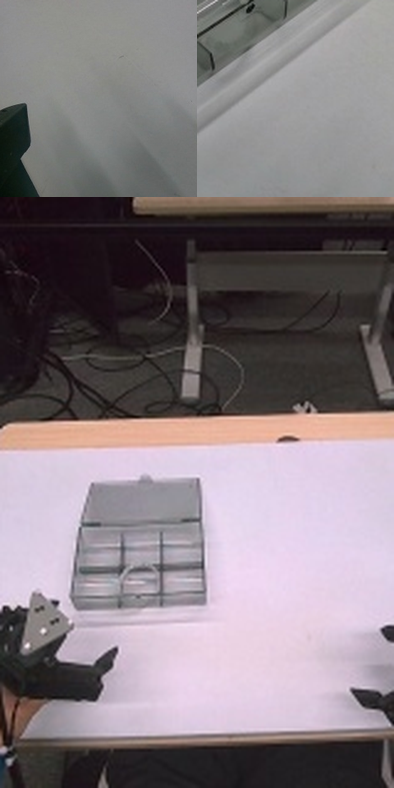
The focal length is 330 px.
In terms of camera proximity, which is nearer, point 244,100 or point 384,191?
point 384,191

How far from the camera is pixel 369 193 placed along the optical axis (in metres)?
0.17

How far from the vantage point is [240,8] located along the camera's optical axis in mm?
167

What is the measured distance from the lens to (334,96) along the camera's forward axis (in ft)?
0.64

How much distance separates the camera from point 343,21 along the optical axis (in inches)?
8.89

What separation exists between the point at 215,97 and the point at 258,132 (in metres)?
0.03

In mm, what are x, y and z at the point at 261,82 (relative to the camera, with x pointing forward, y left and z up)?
(197, 21, 10)

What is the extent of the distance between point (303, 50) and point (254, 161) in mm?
80

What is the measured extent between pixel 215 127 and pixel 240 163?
1.01 inches

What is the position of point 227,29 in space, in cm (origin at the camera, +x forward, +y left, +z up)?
(17.0, 3.6, 3.7)

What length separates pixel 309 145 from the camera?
0.18m

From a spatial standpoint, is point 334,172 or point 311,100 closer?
point 334,172

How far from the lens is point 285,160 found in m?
0.17

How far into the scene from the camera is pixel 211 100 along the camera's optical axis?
0.19m

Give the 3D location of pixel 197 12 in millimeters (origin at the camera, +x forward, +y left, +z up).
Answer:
(218, 68, 61)

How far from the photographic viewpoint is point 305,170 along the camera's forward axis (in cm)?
17.1

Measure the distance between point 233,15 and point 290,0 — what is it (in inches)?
1.94

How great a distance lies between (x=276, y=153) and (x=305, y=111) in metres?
0.03

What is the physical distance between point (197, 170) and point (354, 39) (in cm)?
12.7

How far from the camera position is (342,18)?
0.746ft
